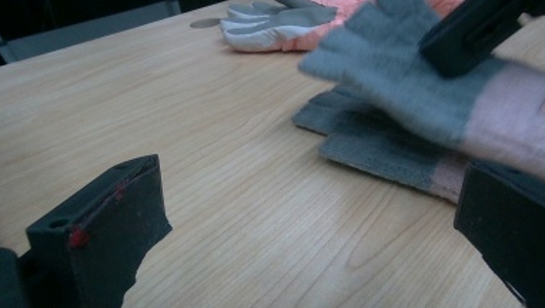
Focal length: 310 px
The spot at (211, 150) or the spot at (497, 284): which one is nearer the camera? The spot at (497, 284)
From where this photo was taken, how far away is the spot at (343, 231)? Roughly 6.0 inches
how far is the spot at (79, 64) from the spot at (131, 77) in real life Roughly 3.9 inches
